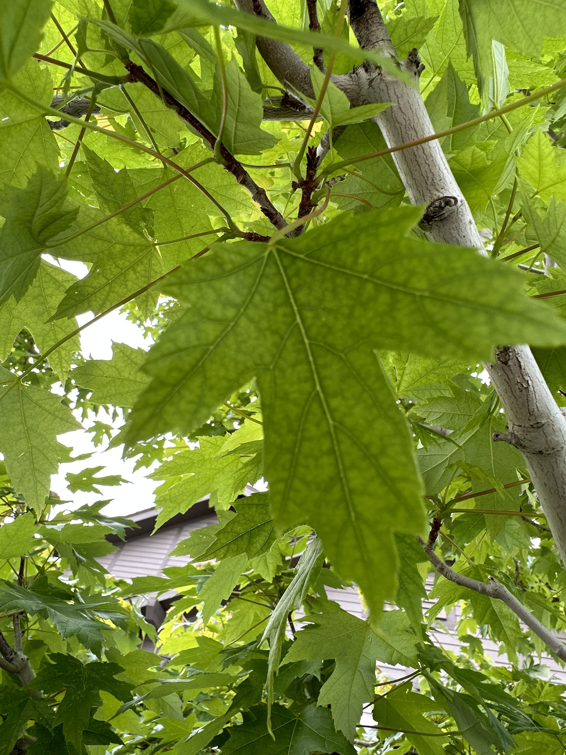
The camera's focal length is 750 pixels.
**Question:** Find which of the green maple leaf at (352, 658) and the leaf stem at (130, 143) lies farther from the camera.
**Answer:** green maple leaf

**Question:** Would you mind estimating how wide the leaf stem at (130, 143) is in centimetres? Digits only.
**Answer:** 0.2

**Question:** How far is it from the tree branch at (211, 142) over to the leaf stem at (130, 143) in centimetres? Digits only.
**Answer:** 4.5

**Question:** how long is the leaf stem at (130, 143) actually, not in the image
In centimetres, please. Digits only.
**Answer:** 10.8

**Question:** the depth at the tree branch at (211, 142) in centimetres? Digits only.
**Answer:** 33.1

